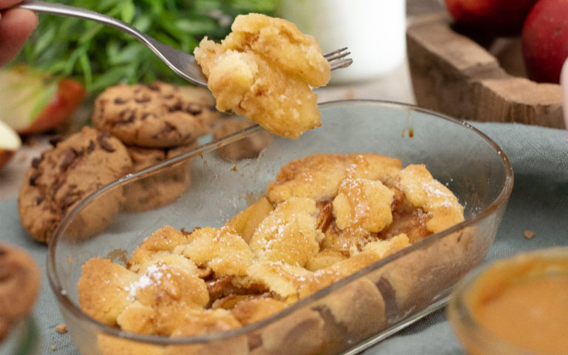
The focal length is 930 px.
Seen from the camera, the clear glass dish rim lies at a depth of 33.1 centimeters.
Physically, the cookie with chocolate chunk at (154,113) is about 6.8 centimeters in length.
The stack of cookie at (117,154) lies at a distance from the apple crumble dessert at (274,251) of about 13.3 centimeters.
